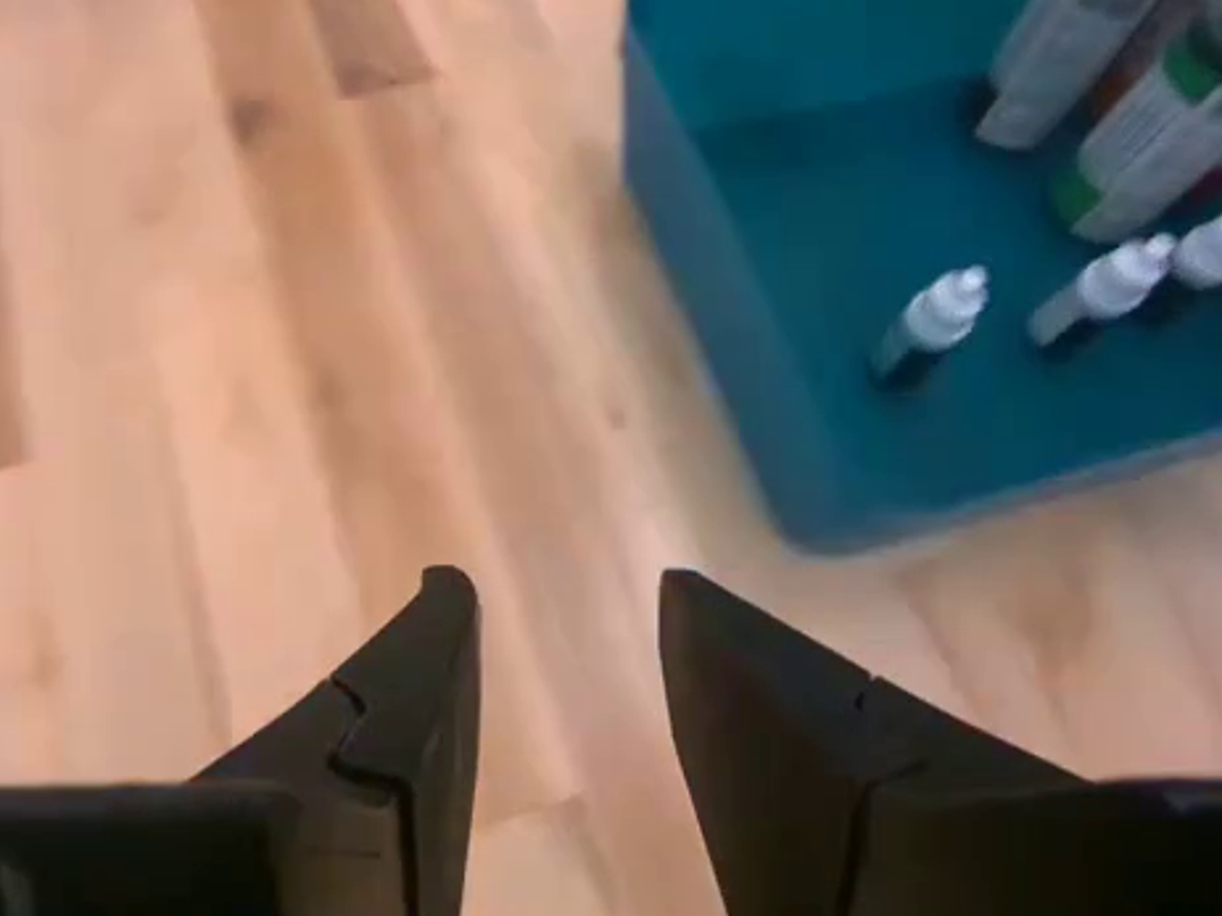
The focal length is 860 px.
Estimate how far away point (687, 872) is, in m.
0.223
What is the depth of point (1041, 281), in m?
0.296
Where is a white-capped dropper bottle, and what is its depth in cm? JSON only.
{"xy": [940, 315], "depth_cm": 24.5}
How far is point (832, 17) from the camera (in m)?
0.290
